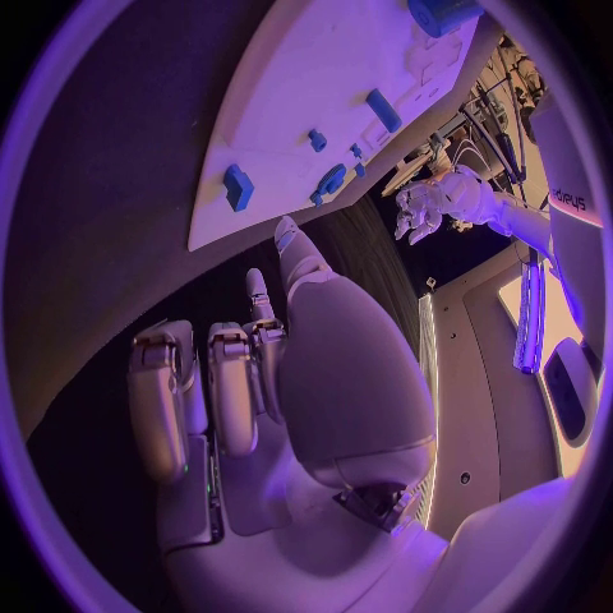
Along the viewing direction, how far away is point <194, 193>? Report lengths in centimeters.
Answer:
11.3 cm
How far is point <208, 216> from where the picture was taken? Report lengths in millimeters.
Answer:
145 mm
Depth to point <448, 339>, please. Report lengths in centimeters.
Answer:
168.4 cm
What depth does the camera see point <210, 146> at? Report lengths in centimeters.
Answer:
8.6 cm
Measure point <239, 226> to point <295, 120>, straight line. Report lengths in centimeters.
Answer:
13.8 cm
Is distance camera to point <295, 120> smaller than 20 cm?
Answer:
Yep
